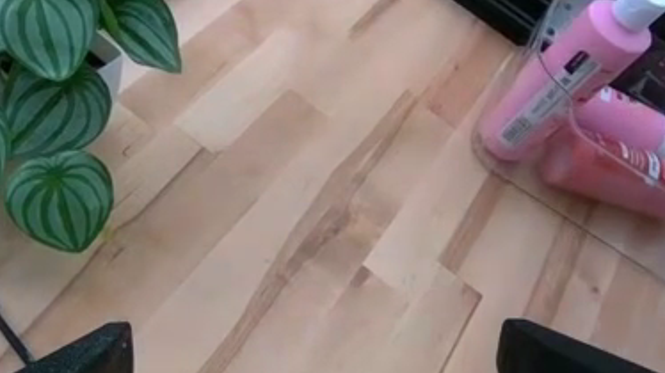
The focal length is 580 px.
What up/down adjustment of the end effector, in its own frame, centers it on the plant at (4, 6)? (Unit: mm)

Up 69 millimetres

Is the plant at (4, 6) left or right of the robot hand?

Left

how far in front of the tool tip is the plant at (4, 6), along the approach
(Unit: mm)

209 millimetres

